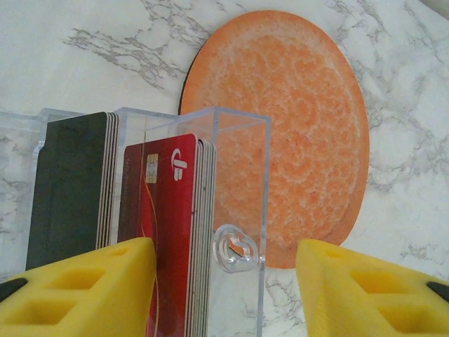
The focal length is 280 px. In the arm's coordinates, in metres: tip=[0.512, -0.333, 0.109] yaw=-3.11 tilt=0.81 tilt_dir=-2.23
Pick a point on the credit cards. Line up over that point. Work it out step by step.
Credit cards: at (168, 225)
Where the gripper would land: (145, 223)
Error right in the image ~ -0.017 m, after correcting for the viewing angle (in raw pixels, the point is right of the landing spot)
Error up in the image ~ 0.010 m
Image right, in the arm's axes = (cos(yaw), sin(yaw)) = (cos(-3.11), sin(-3.11)) = (-1.000, -0.032)
Image up, in the arm's axes = (-sin(yaw), cos(yaw)) = (0.032, -1.000)
Move = error right * image right + error up * image up = -0.017 * (-1.000, -0.032) + 0.010 * (0.032, -1.000) = (0.017, -0.009) m
Target = tip + move = (0.512, -0.333) + (0.017, -0.009) = (0.529, -0.342) m
Distance to move = sqrt(0.017**2 + (-0.009)**2) = 0.019 m
Lined up before moving (within 0.02 m)? 0.019 < 0.02, so yes
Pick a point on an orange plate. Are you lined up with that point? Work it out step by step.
Orange plate: at (280, 133)
Where the gripper would land: (145, 223)
Error right in the image ~ 0.107 m
Error up in the image ~ 0.068 m
Image right, in the arm's axes = (cos(yaw), sin(yaw)) = (cos(-3.11), sin(-3.11)) = (-1.000, -0.032)
Image up, in the arm's axes = (-sin(yaw), cos(yaw)) = (0.032, -1.000)
Move = error right * image right + error up * image up = 0.107 * (-1.000, -0.032) + 0.068 * (0.032, -1.000) = (-0.105, -0.071) m
Target = tip + move = (0.512, -0.333) + (-0.105, -0.071) = (0.407, -0.404) m
Distance to move = sqrt((-0.105)**2 + (-0.071)**2) = 0.127 m
Lined up (within 0.02 m)? 0.127 >= 0.02, so no
